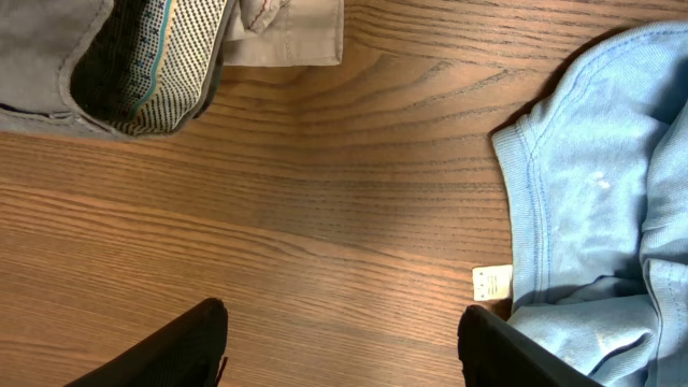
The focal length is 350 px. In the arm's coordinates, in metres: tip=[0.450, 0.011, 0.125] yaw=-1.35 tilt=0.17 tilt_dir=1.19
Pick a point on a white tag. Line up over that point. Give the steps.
White tag: pixel (490, 277)
Spot straight below the gripper: (373, 176)
Error right in the image ~ 0.080 m
Error up in the image ~ -0.065 m
Image right, in the arm's axes = (cos(yaw), sin(yaw)) = (cos(-1.35), sin(-1.35)) = (0.219, -0.976)
Image up, in the arm's axes = (-sin(yaw), cos(yaw)) = (0.976, 0.219)
Move = error right * image right + error up * image up = 0.080 * (0.219, -0.976) + (-0.065) * (0.976, 0.219) = (-0.046, -0.092) m
Target = tip + move = (0.450, 0.011) + (-0.046, -0.092) = (0.404, -0.081) m
Distance to move = sqrt((-0.046)**2 + (-0.092)**2) = 0.103 m
Lined up before the move (within 0.02 m)? 0.103 >= 0.02, so no
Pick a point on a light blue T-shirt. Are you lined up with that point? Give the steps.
Light blue T-shirt: pixel (593, 152)
Spot straight below the gripper: (373, 176)
Error right in the image ~ 0.121 m
Error up in the image ~ 0.022 m
Image right, in the arm's axes = (cos(yaw), sin(yaw)) = (cos(-1.35), sin(-1.35)) = (0.219, -0.976)
Image up, in the arm's axes = (-sin(yaw), cos(yaw)) = (0.976, 0.219)
Move = error right * image right + error up * image up = 0.121 * (0.219, -0.976) + 0.022 * (0.976, 0.219) = (0.048, -0.113) m
Target = tip + move = (0.450, 0.011) + (0.048, -0.113) = (0.498, -0.102) m
Distance to move = sqrt(0.048**2 + (-0.113)**2) = 0.123 m
Lined up (within 0.02 m)? 0.123 >= 0.02, so no
